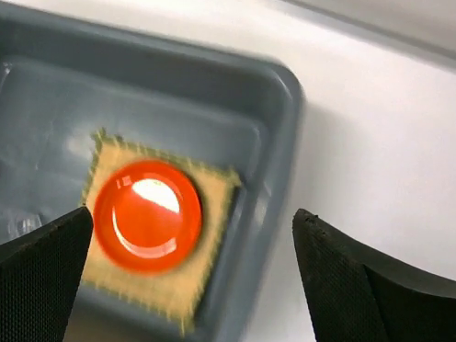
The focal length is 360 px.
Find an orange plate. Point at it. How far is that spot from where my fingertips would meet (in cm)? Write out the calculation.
Where the fingertips would meet: at (191, 214), depth: about 14.9 cm
Orange plate: at (147, 212), depth: about 48.8 cm
Ahead = object depth - fingertip depth = 48.8 - 14.9 = 33.9 cm
Right of the fingertips: about -7.3 cm
Down from the fingertips: about 4.1 cm
Straight-line distance = sqrt(ahead^2 + right^2 + down^2) = sqrt(33.9^2 + (-7.3)^2 + 4.1^2) = 34.9 cm
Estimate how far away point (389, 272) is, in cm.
8.1
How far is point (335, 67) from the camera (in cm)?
49.4
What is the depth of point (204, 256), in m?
0.479
